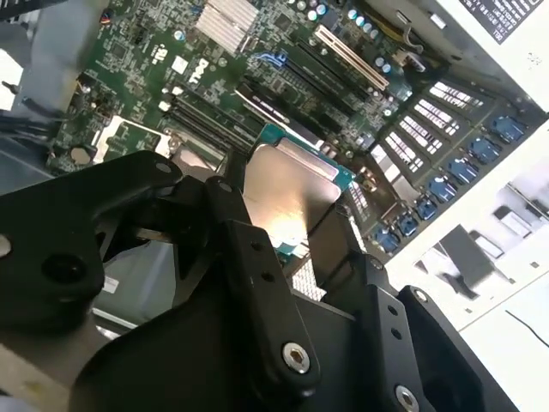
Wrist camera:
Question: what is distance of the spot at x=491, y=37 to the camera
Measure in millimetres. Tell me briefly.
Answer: The depth is 185 millimetres.

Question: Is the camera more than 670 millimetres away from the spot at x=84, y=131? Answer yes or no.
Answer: No

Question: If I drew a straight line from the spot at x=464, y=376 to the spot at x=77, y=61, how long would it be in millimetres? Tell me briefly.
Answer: The distance is about 403 millimetres.

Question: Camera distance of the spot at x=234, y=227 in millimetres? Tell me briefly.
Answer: 89 millimetres from the camera.

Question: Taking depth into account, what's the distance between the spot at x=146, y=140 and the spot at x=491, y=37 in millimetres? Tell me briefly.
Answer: ~318 millimetres

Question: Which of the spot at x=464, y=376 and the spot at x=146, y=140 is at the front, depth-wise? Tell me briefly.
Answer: The spot at x=464, y=376 is the nearer one.

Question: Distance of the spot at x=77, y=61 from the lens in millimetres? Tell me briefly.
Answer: Roughly 341 millimetres from the viewpoint.

